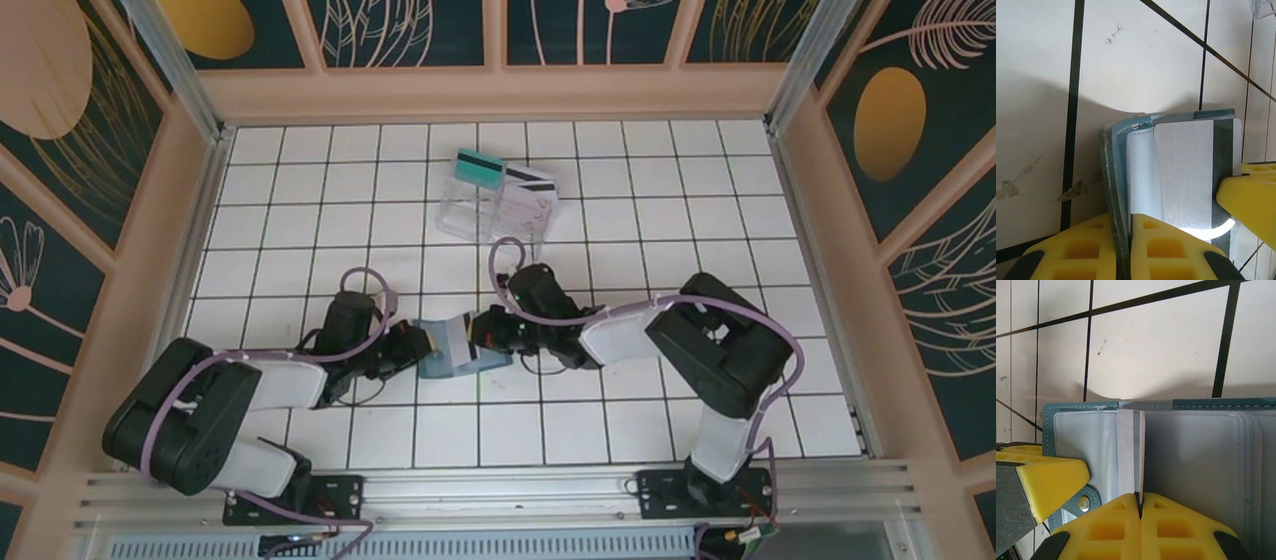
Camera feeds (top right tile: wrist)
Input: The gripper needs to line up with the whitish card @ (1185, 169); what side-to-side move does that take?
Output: right: 3 cm
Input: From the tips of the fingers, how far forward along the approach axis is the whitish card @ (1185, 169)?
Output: ~3 cm
